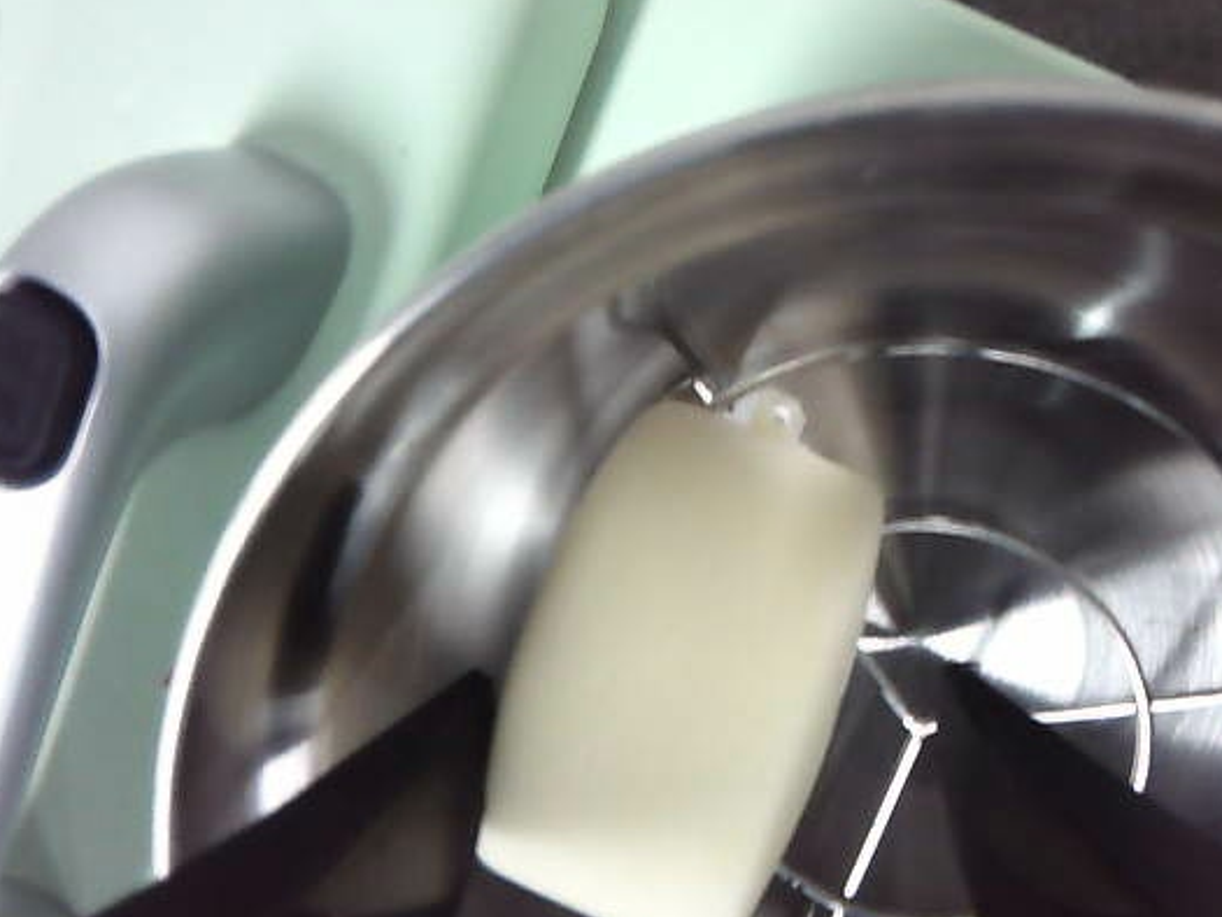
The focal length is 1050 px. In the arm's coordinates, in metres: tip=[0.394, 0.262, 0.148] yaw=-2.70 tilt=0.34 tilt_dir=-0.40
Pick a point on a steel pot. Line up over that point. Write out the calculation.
Steel pot: pixel (1064, 131)
Where the gripper would land: (718, 705)
Gap right in the picture ~ 0.034 m
Gap up in the picture ~ 0.059 m
Picture right, in the arm's axes = (cos(yaw), sin(yaw)) = (cos(-2.70), sin(-2.70)) = (-0.904, -0.427)
Picture up, in the arm's axes = (-sin(yaw), cos(yaw)) = (0.427, -0.904)
Move = gap right * picture right + gap up * picture up = 0.034 * (-0.904, -0.427) + 0.059 * (0.427, -0.904) = (-0.006, -0.068) m
New position = tip + move = (0.394, 0.262) + (-0.006, -0.068) = (0.388, 0.194) m
Distance to move = sqrt((-0.006)**2 + (-0.068)**2) = 0.068 m
Lined up before the move (within 0.02 m)? 0.068 >= 0.02, so no
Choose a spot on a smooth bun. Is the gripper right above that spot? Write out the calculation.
Smooth bun: pixel (692, 571)
Where the gripper would land: (718, 705)
Gap right in the picture ~ 0.002 m
Gap up in the picture ~ 0.020 m
Picture right, in the arm's axes = (cos(yaw), sin(yaw)) = (cos(-2.70), sin(-2.70)) = (-0.904, -0.427)
Picture up, in the arm's axes = (-sin(yaw), cos(yaw)) = (0.427, -0.904)
Move = gap right * picture right + gap up * picture up = 0.002 * (-0.904, -0.427) + 0.020 * (0.427, -0.904) = (0.007, -0.019) m
New position = tip + move = (0.394, 0.262) + (0.007, -0.019) = (0.401, 0.243) m
Distance to move = sqrt(0.007**2 + (-0.019)**2) = 0.02025 m
Lined up (within 0.02 m)? 0.02025 >= 0.02, so no
